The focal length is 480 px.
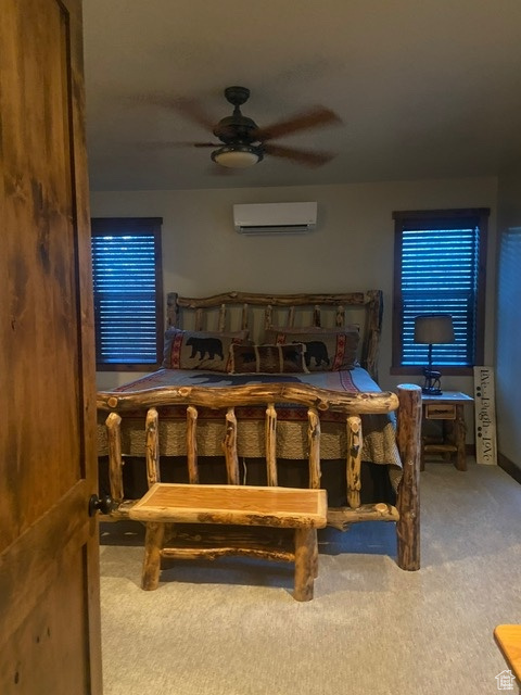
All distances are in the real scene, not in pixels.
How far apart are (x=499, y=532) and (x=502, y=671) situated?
1.22 metres

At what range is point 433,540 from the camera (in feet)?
9.15

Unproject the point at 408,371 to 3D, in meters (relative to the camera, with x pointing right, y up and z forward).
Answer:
(1.40, -0.23, 4.50)

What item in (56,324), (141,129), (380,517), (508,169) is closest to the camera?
(56,324)

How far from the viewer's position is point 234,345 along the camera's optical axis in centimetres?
393

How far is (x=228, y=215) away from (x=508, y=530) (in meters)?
3.45

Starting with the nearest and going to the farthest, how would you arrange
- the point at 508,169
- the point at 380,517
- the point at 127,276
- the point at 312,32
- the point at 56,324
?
the point at 56,324 < the point at 312,32 < the point at 380,517 < the point at 508,169 < the point at 127,276

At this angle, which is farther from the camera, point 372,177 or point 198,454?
point 372,177

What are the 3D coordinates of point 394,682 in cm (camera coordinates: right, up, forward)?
(49, -121, 173)

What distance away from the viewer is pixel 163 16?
1895 millimetres

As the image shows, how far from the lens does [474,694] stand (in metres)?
1.67

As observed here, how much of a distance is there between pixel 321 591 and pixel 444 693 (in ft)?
2.34

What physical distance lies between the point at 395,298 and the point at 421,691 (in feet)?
10.9

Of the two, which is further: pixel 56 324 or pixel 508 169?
pixel 508 169

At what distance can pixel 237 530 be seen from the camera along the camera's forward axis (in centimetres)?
259

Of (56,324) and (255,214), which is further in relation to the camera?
(255,214)

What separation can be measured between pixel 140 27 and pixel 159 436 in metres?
1.87

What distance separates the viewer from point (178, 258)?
4691 mm

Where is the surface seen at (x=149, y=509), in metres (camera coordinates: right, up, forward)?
(-0.49, -0.72, 2.12)

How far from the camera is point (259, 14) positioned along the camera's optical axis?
1.88 m

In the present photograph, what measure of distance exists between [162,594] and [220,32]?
2.54 metres

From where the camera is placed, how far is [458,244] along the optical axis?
438cm

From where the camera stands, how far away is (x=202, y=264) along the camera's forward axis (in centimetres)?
467
